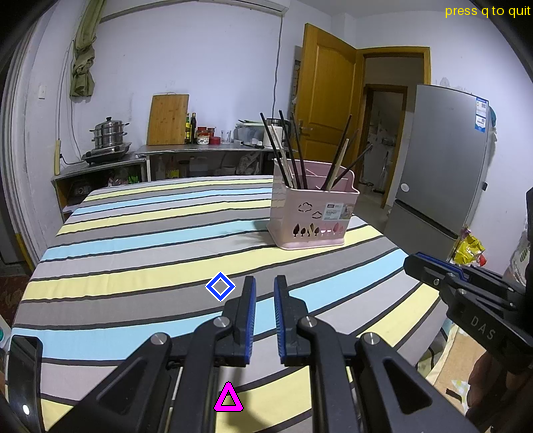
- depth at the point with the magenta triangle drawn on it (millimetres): 135
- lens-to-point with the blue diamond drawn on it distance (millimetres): 260
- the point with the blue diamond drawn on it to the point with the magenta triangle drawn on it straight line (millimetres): 146
